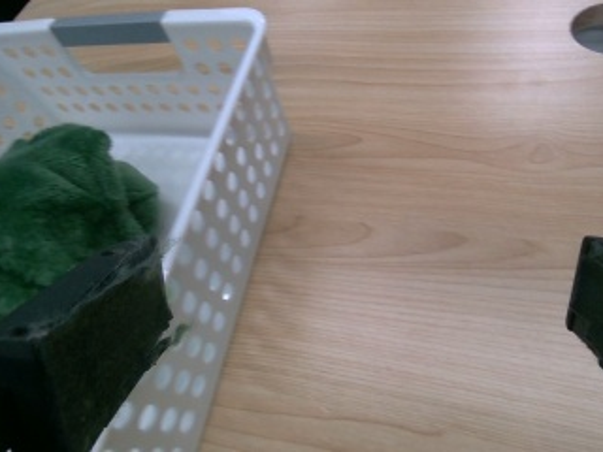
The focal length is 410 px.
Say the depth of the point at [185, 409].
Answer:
7.2 in
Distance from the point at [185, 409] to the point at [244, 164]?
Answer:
4.6 in
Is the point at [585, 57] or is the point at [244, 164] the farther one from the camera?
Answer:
the point at [585, 57]
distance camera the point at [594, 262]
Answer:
2.9 in
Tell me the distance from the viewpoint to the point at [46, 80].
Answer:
11.4 in
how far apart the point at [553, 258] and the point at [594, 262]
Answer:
5.3 in
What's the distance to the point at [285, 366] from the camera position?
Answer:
8.0 in
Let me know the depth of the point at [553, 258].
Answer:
7.5 in
